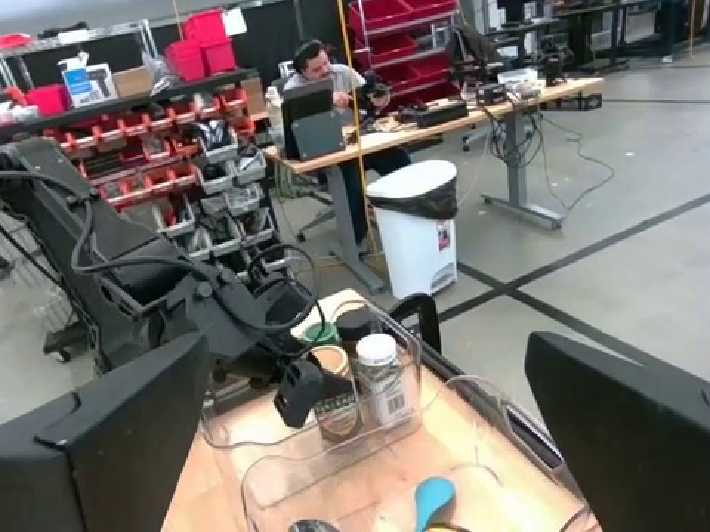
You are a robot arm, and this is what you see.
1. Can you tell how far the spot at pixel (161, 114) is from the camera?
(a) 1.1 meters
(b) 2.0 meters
b
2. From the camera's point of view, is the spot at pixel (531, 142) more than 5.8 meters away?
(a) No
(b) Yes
a
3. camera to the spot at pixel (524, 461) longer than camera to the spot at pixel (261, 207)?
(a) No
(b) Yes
a
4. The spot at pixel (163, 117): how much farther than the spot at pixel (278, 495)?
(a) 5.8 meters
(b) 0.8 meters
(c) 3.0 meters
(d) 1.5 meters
d
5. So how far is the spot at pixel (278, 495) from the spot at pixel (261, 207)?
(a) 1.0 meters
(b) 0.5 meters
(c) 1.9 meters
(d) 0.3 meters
c
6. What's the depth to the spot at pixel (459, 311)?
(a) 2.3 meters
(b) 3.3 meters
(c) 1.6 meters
a
